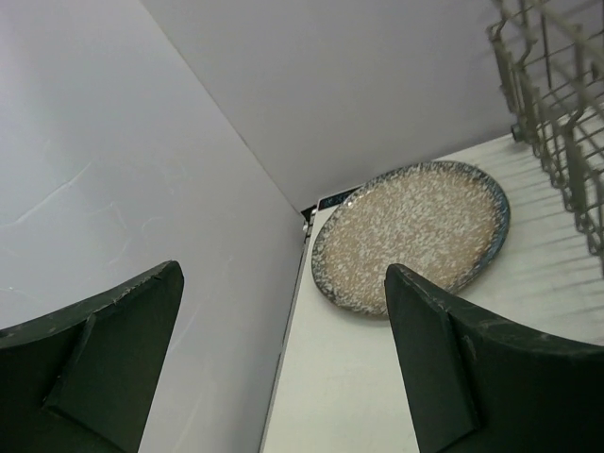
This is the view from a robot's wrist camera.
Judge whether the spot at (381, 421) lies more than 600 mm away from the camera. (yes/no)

no

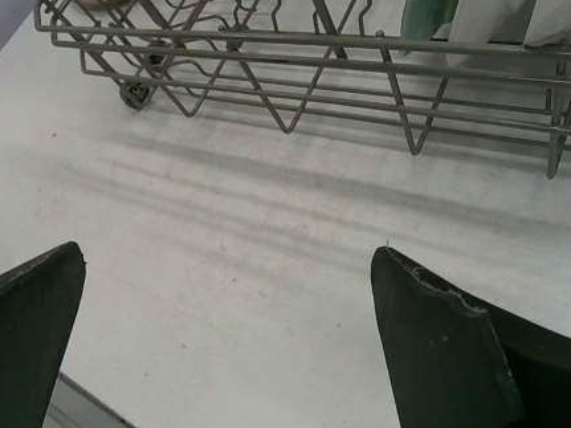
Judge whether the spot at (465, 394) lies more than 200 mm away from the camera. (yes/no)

no

